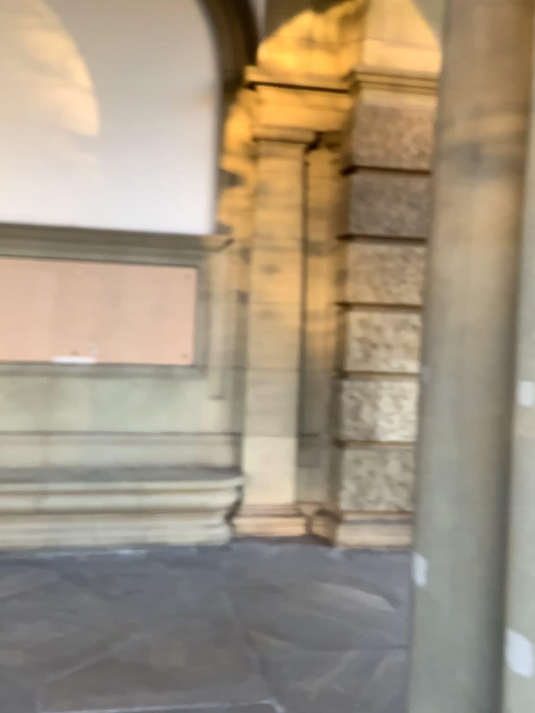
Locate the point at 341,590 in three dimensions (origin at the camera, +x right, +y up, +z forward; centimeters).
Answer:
(45, -141, 505)

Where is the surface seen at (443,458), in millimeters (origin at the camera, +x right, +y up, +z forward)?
(588, -339, 2760)

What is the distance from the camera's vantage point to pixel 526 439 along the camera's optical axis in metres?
2.15

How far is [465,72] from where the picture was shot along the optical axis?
2.70 m

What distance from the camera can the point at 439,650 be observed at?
2.78 meters

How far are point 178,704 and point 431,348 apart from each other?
6.24 ft

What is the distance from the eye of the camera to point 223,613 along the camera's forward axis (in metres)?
4.56

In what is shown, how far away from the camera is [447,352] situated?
275cm

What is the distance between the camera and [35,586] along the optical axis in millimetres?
4865

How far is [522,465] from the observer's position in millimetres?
2152

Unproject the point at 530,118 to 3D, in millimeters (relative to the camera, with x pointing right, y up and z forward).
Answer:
(705, 639, 2144)

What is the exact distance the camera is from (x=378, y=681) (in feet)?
12.5

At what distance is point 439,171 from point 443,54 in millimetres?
433

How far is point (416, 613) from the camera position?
2831 mm
